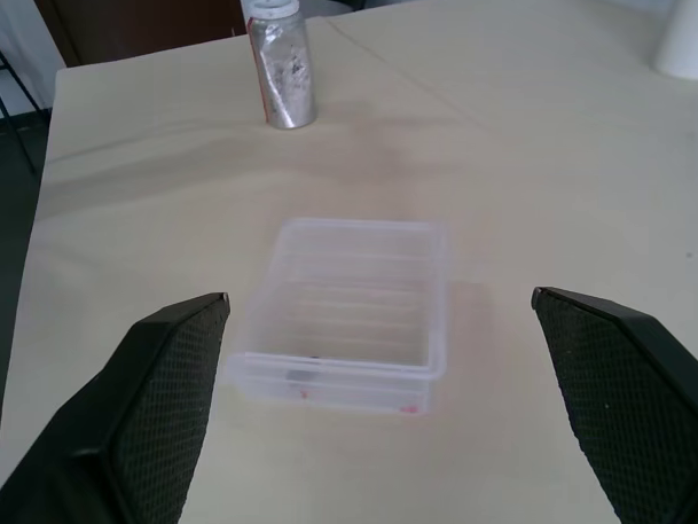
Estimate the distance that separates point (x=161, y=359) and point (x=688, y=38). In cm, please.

62.1 cm

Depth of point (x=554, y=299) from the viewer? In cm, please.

9.4 cm

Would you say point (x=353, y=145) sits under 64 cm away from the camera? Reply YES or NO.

YES

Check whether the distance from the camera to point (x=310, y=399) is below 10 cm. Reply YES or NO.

NO

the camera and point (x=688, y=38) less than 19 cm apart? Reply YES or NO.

NO

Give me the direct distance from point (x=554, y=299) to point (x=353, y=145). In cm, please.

35.9 cm

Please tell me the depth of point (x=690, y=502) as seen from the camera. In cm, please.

5.8 cm

